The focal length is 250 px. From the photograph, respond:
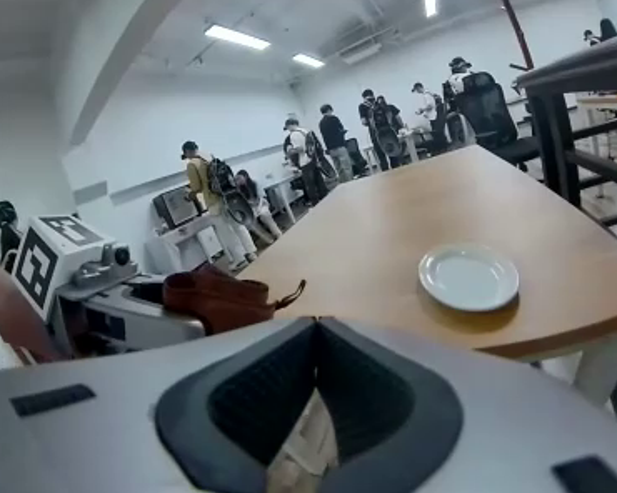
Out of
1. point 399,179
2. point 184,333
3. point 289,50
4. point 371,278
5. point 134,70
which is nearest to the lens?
point 184,333

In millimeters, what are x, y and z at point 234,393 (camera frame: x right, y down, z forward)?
(-23, 46, 74)

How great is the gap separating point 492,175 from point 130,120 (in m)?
3.725

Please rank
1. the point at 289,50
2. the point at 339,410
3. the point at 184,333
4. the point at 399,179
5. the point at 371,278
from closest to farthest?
the point at 339,410 < the point at 184,333 < the point at 371,278 < the point at 399,179 < the point at 289,50

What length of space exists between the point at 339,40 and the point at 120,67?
500.7 centimetres

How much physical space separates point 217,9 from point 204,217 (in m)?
2.890

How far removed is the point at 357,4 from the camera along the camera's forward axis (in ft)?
10.353

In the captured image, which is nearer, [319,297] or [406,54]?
[319,297]

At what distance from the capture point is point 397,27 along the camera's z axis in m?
3.943

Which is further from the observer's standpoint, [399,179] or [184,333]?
[399,179]

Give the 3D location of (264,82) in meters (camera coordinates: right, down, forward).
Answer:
(-0.979, -3.473, 4.588)

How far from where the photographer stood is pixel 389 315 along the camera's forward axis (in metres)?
0.365

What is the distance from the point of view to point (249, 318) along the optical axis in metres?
0.196

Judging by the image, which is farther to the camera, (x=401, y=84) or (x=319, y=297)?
(x=401, y=84)

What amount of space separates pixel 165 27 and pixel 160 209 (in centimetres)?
239.5

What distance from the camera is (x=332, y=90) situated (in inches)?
194.37

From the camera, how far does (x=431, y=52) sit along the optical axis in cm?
396.1

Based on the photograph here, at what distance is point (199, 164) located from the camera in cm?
258.0

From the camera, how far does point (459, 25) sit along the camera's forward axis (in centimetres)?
344.1

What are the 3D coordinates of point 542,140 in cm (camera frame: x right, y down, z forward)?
(75.0, -29.9, 56.9)

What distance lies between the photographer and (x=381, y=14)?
11.835 feet

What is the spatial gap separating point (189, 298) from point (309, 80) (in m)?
6.190

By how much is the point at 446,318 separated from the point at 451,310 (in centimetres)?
1.7
